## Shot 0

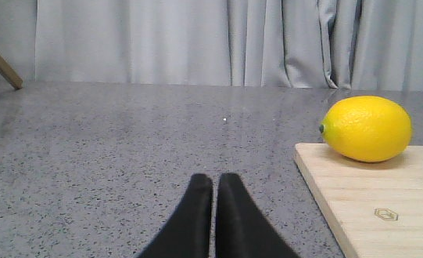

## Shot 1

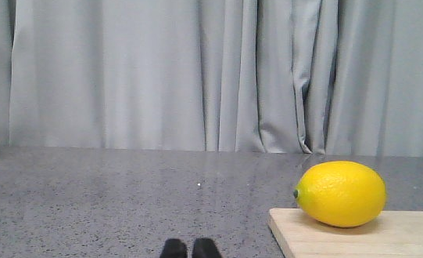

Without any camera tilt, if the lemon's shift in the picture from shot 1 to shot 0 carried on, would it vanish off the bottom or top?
Top.
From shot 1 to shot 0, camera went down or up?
Down.
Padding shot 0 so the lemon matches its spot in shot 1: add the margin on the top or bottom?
Top.
